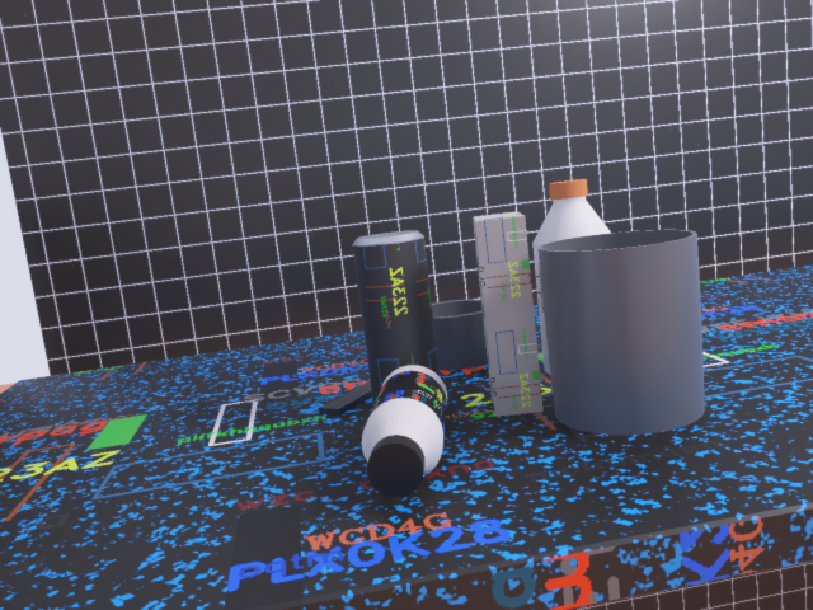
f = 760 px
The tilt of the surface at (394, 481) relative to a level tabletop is 90 degrees.
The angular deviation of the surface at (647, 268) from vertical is 0 degrees.
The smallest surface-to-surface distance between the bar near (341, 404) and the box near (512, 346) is 10.2 centimeters.
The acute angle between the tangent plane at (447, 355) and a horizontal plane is 90 degrees.
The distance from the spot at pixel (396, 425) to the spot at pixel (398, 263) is 15.3 centimeters.
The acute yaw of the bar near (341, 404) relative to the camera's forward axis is 31 degrees.
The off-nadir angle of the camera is 81 degrees.
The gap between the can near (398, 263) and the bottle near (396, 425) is 2.6 centimeters.
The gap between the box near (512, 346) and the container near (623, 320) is 0.7 centimeters.
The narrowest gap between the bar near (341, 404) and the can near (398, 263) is 2.2 centimeters.
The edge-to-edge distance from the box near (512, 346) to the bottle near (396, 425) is 3.4 centimeters.
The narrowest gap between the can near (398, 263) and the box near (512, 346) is 3.7 centimeters.
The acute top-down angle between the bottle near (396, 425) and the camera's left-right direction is 85 degrees.
